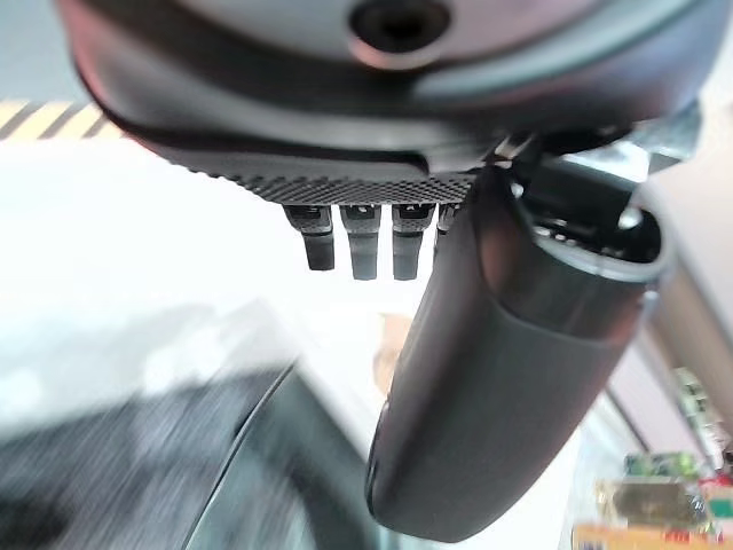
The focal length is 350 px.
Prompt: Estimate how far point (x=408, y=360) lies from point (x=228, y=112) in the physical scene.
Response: approx. 5.9cm

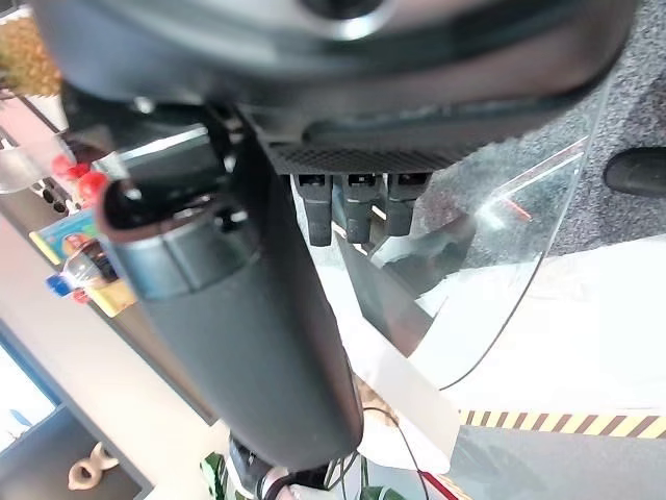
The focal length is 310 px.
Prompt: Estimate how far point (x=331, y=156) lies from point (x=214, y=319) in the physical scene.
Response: approx. 4.8cm

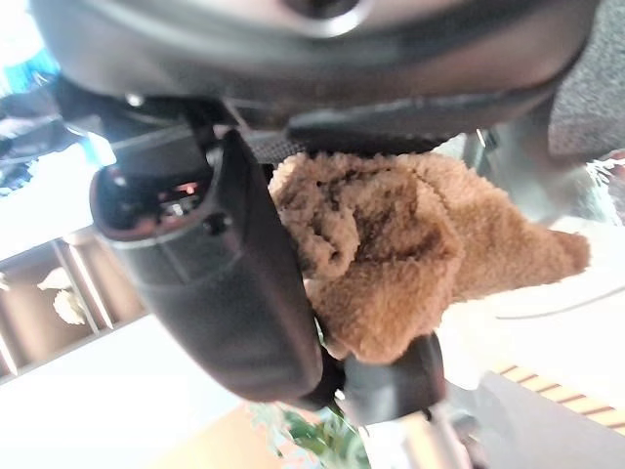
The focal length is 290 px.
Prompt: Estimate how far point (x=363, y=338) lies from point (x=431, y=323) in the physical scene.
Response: approx. 2.3cm

